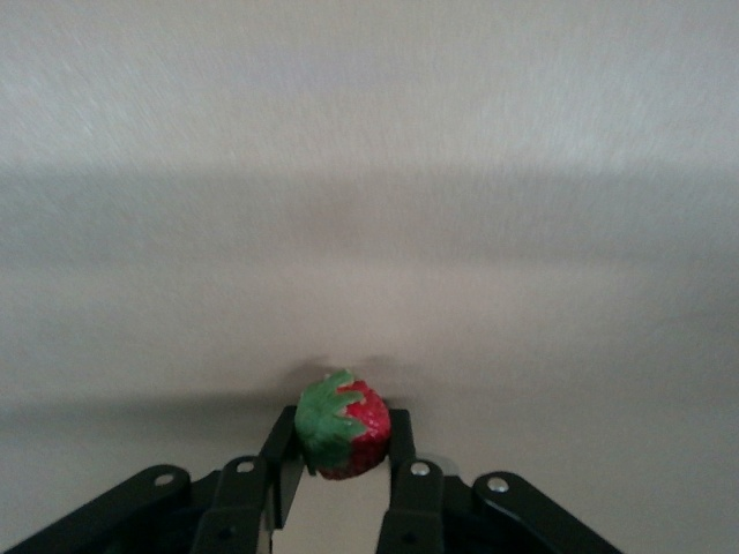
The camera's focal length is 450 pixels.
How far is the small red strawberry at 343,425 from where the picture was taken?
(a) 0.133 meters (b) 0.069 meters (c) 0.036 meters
(a) 0.133 meters
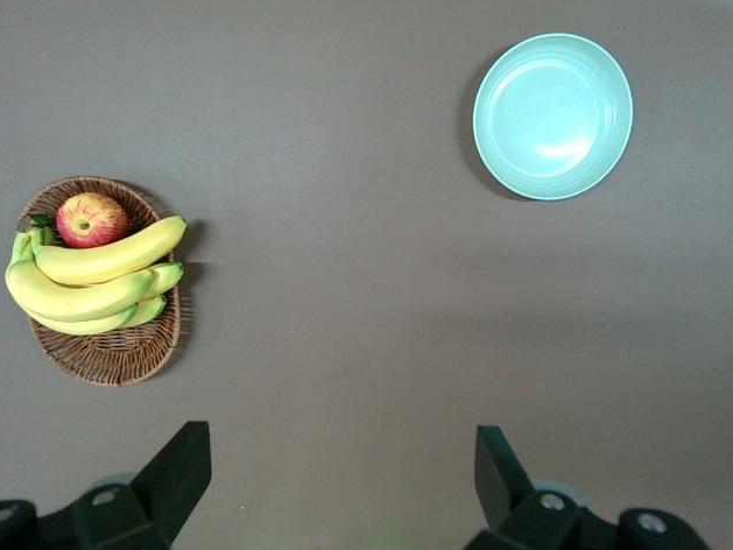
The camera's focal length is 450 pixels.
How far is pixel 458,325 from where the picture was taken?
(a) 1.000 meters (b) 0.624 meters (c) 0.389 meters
(b) 0.624 meters
